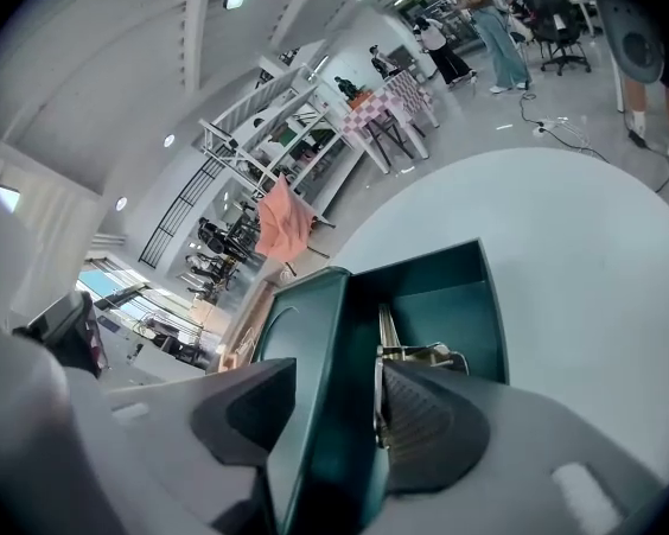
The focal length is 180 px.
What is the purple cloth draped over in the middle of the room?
The draped cloth is not purple; it is a salmon-orange colour.
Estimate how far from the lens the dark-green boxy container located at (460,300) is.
The dark-green boxy container located at (460,300) sits 0.15 m from the camera.
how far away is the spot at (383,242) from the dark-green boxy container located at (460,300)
From the dark-green boxy container located at (460,300) to the spot at (383,242) it is 0.16 m.
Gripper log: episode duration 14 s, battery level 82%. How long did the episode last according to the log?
14 s
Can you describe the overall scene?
A gripper with dark fingertips reaches toward an open green box holding a metal object, set on a round white table. Behind it is a bright indoor room with a shiny floor, white shelving, other tables and chairs. A few people are standing in the background.
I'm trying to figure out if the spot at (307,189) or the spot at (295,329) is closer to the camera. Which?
Looking at the spot at (307,189) and the spot at (295,329), what sits nearer the lens is the spot at (295,329).
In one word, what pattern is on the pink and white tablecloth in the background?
Checkered
